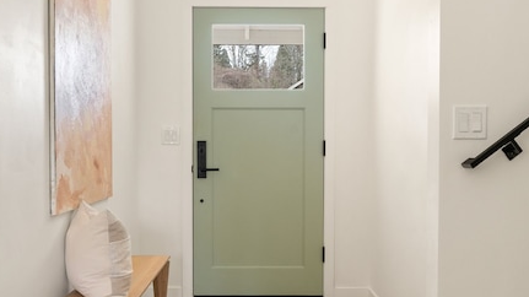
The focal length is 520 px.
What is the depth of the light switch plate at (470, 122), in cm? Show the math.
Endpoints: (452, 122), (487, 122)
Actual size ≈ 12.3 cm
Size in pixels = 487 − 452 = 35 px
Distance = focal length × actual size ÷ size in pixels = 520 × 12.3 ÷ 35 = 182.7 cm
